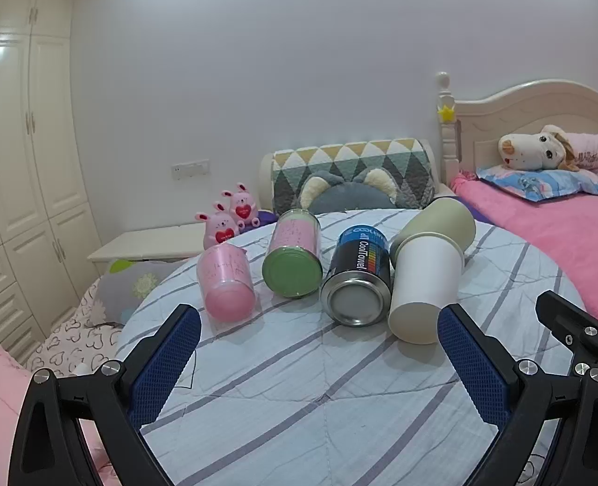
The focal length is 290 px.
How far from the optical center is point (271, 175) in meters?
1.182

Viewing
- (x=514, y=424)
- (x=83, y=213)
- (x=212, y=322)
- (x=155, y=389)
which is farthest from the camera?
(x=83, y=213)

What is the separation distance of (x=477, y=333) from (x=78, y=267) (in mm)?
2095

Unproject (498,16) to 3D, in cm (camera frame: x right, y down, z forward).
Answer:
(97.0, -110.4, 81.6)

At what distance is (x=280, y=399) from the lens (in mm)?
191

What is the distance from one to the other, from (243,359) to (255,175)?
123.0 centimetres

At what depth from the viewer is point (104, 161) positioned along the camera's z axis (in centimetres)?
147.7

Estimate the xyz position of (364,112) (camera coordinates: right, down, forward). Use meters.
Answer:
(0.288, -0.579, 1.169)

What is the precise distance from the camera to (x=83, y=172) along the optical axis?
1534mm

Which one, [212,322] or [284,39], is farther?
[284,39]

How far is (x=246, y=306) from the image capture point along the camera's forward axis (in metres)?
0.286

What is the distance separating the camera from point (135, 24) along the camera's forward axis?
3.558 feet

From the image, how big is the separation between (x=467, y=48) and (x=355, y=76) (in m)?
0.587

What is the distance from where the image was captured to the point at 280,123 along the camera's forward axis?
1.249 m

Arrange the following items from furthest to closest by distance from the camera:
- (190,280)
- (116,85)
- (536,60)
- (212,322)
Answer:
(116,85) > (536,60) > (190,280) > (212,322)

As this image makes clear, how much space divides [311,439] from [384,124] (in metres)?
1.272

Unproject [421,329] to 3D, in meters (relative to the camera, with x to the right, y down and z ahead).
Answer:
(0.097, 0.071, 0.210)

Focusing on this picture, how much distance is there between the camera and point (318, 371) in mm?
214

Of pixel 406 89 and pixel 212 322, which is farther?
pixel 406 89

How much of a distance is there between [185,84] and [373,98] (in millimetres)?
932

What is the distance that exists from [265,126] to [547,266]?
124.9cm

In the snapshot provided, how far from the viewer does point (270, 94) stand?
1195 millimetres

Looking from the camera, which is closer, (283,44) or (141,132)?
(283,44)
